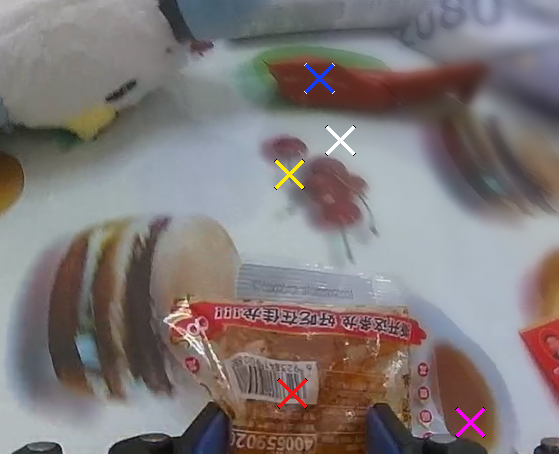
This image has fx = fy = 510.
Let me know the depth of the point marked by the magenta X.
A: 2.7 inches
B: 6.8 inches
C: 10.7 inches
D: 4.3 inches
B
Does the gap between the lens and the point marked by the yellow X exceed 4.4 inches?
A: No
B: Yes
B
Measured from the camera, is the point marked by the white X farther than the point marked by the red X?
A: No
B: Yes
B
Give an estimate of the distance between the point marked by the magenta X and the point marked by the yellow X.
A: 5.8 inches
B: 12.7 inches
A
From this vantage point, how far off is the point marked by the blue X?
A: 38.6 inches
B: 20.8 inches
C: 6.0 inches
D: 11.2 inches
D
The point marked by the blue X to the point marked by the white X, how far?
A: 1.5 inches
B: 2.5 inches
A
